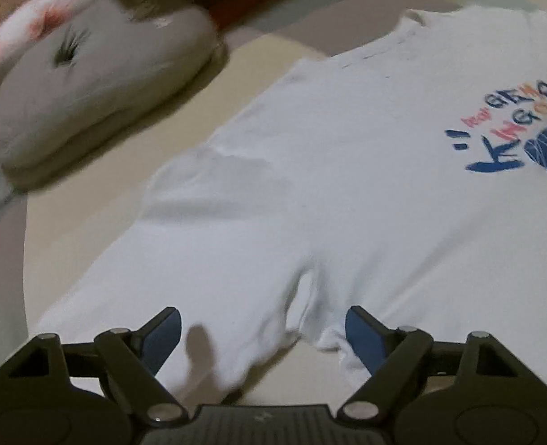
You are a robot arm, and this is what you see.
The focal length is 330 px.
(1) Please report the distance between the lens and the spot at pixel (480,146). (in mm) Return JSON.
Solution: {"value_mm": 183}
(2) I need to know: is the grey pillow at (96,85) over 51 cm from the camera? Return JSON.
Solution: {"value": false}
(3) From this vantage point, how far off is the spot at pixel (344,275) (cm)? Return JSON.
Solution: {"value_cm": 16}
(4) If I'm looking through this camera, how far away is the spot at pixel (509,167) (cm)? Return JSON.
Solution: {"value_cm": 17}
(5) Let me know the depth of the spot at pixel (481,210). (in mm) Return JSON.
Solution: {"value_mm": 159}
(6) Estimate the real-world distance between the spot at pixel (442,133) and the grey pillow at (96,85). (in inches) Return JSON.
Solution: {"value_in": 11}
